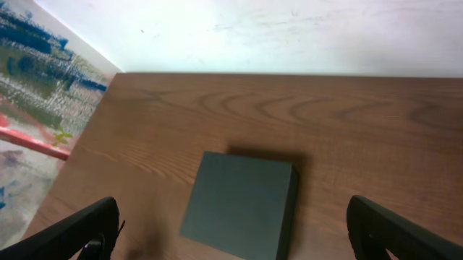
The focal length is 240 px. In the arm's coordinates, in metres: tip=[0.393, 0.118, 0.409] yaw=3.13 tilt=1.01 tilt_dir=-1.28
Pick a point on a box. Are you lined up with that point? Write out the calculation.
Box: pixel (231, 235)
Where the gripper would land if lowered vertically: (329, 251)
Error right in the image ≈ -0.155 m
Error up in the image ≈ 0.026 m
Image right, in the arm's axes = (cos(yaw), sin(yaw)) = (cos(3.13), sin(3.13)) = (-1.000, 0.012)
Image up, in the arm's axes = (-sin(yaw), cos(yaw)) = (-0.012, -1.000)
Move = error right · image right + error up · image up = -0.155 · (-1.000, 0.012) + 0.026 · (-0.012, -1.000) = (0.155, -0.028) m
Goal = tip + move = (0.393, 0.118) + (0.155, -0.028) = (0.548, 0.090) m
Distance to move = √(0.155² + (-0.028)²) = 0.158 m
Lined up (within 0.02 m)? 0.158 ≥ 0.02, so no
